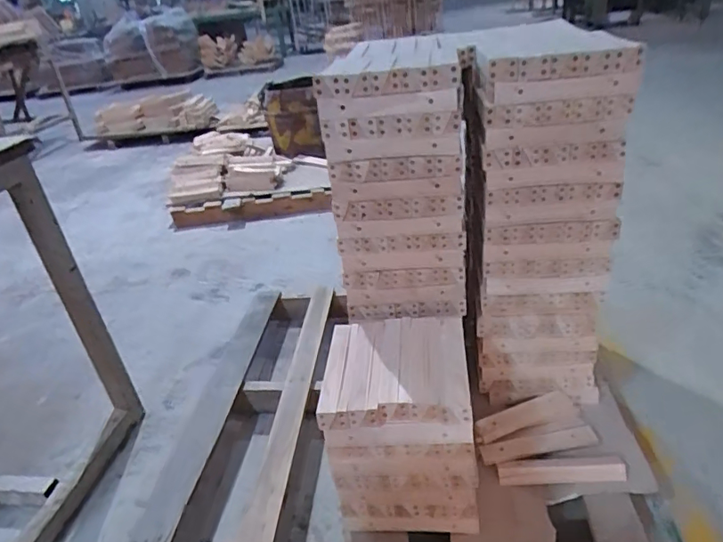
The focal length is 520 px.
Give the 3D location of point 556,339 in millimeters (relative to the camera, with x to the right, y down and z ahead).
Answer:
(430, 151, 1134)

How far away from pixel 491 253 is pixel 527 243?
7.2cm

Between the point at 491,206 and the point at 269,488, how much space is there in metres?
0.76

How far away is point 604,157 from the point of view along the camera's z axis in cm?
91.6

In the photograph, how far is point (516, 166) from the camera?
94.1 centimetres

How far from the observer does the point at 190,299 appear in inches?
91.99

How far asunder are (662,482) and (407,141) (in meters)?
0.87

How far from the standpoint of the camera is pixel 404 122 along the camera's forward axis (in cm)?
96.9

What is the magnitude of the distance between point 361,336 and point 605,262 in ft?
1.67

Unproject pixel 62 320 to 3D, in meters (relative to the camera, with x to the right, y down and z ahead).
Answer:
(-1.321, 0.220, 2.305)

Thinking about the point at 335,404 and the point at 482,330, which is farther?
the point at 482,330

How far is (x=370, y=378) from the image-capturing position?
97.1 cm

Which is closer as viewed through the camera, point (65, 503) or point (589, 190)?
point (589, 190)

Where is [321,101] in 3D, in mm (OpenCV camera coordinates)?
(-81, -349, 1063)

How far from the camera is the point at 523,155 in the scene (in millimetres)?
935

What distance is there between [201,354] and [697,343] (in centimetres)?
158.9

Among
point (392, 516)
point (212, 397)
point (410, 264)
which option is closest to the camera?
point (392, 516)

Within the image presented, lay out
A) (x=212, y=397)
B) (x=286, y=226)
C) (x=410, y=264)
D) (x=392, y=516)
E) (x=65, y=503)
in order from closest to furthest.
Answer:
(x=392, y=516) < (x=410, y=264) < (x=65, y=503) < (x=212, y=397) < (x=286, y=226)

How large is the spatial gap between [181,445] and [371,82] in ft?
3.60

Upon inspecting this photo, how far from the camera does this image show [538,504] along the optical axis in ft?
3.33

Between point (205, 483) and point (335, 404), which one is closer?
point (335, 404)

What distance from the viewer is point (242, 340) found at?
1.70m

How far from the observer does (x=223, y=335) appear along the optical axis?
1.94 metres
